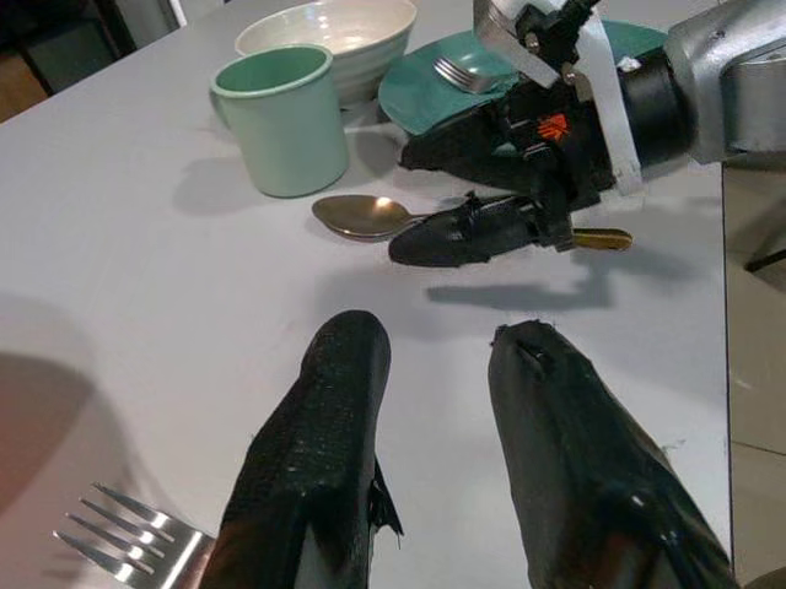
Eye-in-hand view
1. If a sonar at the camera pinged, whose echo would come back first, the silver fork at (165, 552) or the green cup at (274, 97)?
The silver fork.
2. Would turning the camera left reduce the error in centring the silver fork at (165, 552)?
Yes.
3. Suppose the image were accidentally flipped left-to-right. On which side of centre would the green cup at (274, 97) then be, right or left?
Right.
